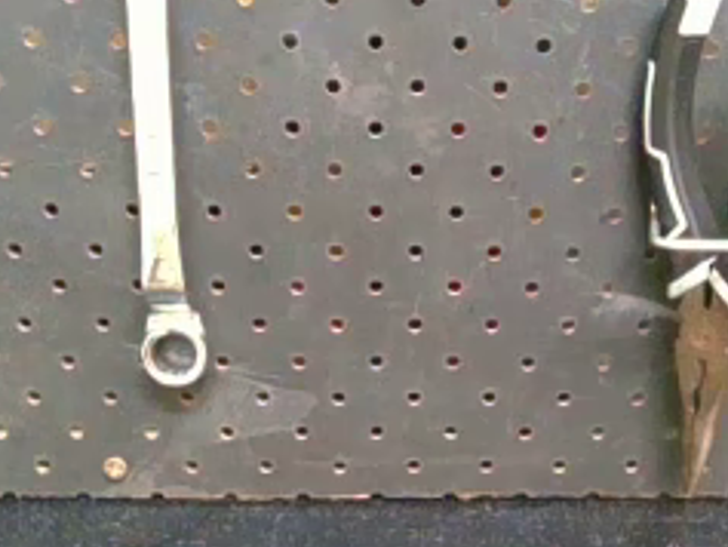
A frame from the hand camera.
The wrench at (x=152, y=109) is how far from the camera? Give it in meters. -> 0.310m
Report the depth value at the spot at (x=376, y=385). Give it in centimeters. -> 34.1cm
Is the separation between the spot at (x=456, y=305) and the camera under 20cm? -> no
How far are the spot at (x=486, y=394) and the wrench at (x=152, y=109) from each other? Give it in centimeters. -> 14.3cm
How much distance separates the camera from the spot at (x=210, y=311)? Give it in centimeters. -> 33.6cm
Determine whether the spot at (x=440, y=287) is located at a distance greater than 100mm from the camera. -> yes
